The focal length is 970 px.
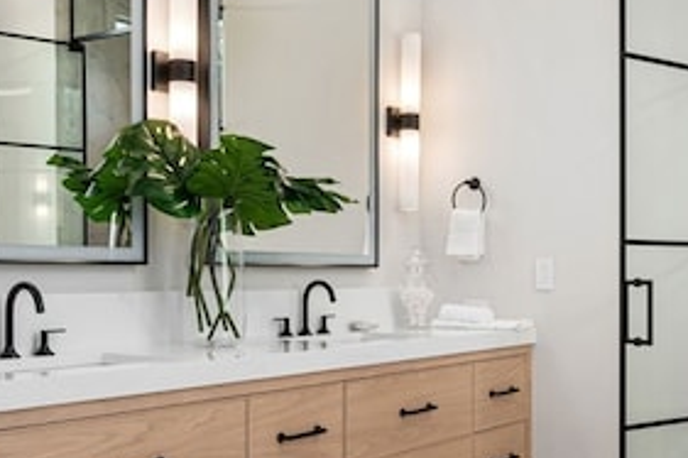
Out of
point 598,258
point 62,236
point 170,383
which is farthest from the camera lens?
point 598,258

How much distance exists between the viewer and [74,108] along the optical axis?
2952 mm

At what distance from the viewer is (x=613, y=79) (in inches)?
143

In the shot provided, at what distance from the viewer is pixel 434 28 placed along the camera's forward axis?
421 centimetres

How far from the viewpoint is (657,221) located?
3272mm

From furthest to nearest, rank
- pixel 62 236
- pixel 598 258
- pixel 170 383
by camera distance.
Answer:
pixel 598 258, pixel 62 236, pixel 170 383

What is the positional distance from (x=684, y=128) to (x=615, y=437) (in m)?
1.20

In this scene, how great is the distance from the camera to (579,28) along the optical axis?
12.3 ft

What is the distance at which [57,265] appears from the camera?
115 inches

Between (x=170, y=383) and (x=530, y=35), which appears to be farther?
(x=530, y=35)

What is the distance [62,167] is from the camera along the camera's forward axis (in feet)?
9.58

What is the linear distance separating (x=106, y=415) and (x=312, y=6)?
1980 millimetres

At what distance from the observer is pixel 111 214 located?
9.74 ft

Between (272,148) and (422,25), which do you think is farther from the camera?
(422,25)

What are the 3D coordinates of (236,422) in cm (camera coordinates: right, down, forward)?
(-27, 49, 253)

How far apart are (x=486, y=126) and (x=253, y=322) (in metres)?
1.29

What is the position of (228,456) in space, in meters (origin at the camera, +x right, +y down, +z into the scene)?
(-0.28, 0.58, 2.51)

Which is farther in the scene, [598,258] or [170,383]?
[598,258]

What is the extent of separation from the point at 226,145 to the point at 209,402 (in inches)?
31.6

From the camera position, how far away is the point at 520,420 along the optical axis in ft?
12.1

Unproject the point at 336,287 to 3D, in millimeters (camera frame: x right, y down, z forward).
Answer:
(-20, 228, 3787)

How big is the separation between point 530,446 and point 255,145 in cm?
169

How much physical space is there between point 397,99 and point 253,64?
2.78 feet
